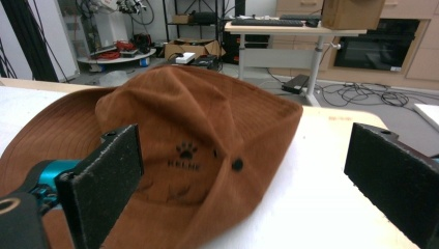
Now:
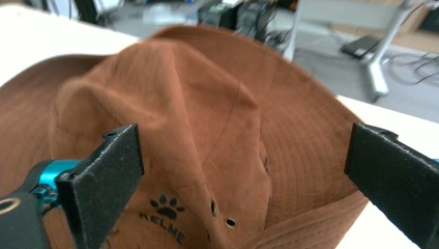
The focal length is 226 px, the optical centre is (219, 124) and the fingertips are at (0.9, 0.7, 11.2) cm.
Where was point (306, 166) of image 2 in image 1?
[264, 135]
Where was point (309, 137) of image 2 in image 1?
[263, 120]
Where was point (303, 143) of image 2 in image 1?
[260, 123]
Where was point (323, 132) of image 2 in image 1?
[271, 115]
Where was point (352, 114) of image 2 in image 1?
[287, 99]
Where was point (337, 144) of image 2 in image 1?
[280, 119]
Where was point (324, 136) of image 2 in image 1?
[272, 117]
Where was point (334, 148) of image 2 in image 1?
[279, 121]
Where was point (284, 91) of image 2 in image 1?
[241, 99]
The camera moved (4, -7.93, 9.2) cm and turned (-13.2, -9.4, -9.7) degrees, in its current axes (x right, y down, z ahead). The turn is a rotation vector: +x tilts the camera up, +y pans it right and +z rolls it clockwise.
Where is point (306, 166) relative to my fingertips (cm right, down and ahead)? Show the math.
Match in image 1: (264, 135)
Lens distortion: small
Without the rotation = (264, 135) rotated by (13.2, 9.4, 9.7) degrees = (307, 93)
Parallax in y = 93 - 166 = -73 px
Pixels from centre = 93 - 124 = -31 px
Depth = (focal length · move down - pixels from centre · move ahead) / parallax = (226 · (-7.93) - (-31) · 9.2) / (-73) = (-1792.18 - (-285.2)) / (-73) = -1506.98 / (-73) = 20.6 cm
Right of the camera = (x - centre x) · depth / focal length = (306 - 219) · 20.6 / 226 = 7.9 cm
Down from the camera = (y - centre y) · depth / focal length = (166 - 124) · 20.6 / 226 = 3.8 cm
Offset = (right, down, depth) - fingertips = (7.9, 3.8, 20.6) - (0.9, 0.7, 11.2) = (7.0, 3.1, 9.4) cm
If I closed now, would that point be between the fingertips? no
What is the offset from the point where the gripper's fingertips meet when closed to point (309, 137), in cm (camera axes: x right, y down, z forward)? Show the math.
Match in image 1: (263, 120)
Lens distortion: small
Without the rotation = (263, 120) rotated by (13.2, 9.4, 9.7) degrees = (310, 77)
Parallax in y = 77 - 137 = -60 px
Pixels from centre = 77 - 124 = -47 px
Depth = (focal length · move down - pixels from centre · move ahead) / parallax = (226 · (-7.93) - (-47) · 9.2) / (-60) = (-1792.18 - (-432.4)) / (-60) = -1359.78 / (-60) = 22.7 cm
Right of the camera = (x - centre x) · depth / focal length = (309 - 219) · 22.7 / 226 = 9.0 cm
Down from the camera = (y - centre y) · depth / focal length = (137 - 124) · 22.7 / 226 = 1.3 cm
Offset = (right, down, depth) - fingertips = (9.0, 1.3, 22.7) - (0.9, 0.7, 11.2) = (8.1, 0.6, 11.5) cm
If I closed now, would that point be between the fingertips? no
